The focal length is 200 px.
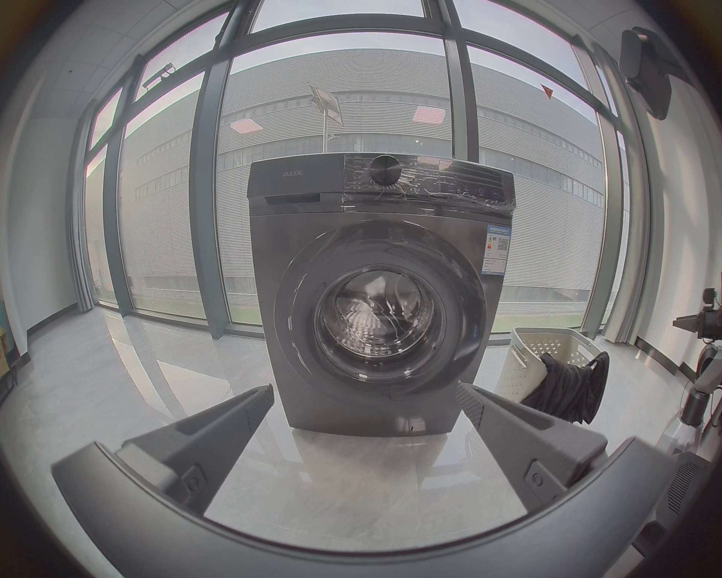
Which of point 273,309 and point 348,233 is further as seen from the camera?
point 273,309

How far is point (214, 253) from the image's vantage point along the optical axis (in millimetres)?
1047

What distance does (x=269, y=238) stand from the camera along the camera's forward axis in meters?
0.390

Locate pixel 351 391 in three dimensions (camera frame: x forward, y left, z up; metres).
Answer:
(0.505, 0.026, -0.286)

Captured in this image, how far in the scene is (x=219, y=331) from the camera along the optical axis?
1.117 m

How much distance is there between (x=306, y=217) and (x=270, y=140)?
0.929 meters

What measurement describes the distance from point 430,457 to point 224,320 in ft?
4.552

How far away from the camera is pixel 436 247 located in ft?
1.241

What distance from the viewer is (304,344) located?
1.502ft

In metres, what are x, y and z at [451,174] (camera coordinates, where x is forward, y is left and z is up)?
(0.329, -0.177, 0.224)

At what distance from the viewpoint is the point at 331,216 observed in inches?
14.44

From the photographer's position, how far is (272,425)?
600 mm

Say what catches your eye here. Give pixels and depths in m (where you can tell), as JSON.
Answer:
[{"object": "machine", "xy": [378, 295], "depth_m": 0.433}, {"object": "basket", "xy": [545, 355]}]

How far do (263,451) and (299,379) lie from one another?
12.97 inches

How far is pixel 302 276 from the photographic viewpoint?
1.333 feet

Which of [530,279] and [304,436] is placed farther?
[530,279]

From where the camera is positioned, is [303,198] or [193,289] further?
[193,289]

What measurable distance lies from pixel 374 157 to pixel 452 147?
847 millimetres
